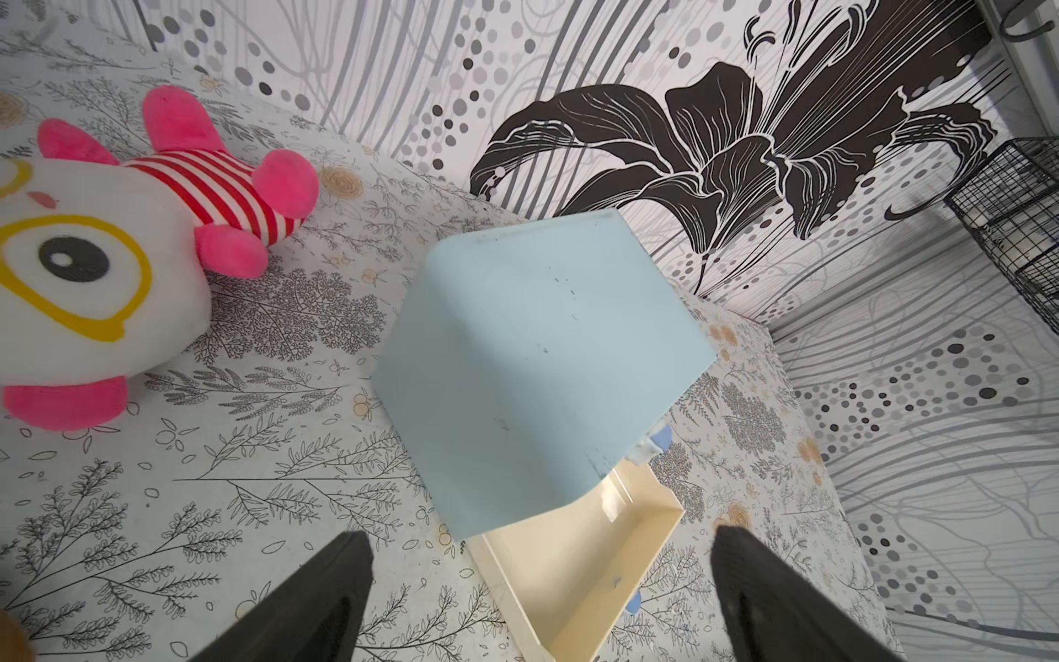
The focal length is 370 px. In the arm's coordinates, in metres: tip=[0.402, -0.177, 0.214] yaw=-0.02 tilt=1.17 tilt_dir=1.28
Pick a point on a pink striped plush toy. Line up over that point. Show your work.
Pink striped plush toy: pixel (112, 233)
Where the gripper would land: (369, 591)
Offset right in the image ≈ -0.173 m
Offset up in the image ≈ 0.135 m
Image right, in the arm's axes = (cos(yaw), sin(yaw)) = (cos(-0.02), sin(-0.02)) = (1.000, -0.020)
Image up, in the arm's axes = (-sin(yaw), cos(yaw)) = (0.020, 1.000)
Move = offset right × image right + offset up × image up = -0.173 × (1.000, -0.020) + 0.135 × (0.020, 1.000) = (-0.170, 0.138) m
Target = tip + move = (0.402, -0.177) + (-0.170, 0.138) = (0.232, -0.039) m
Length of the move = √((-0.170)² + 0.138²) = 0.219 m
Lined up already (within 0.02 m)? 0.219 ≥ 0.02, so no
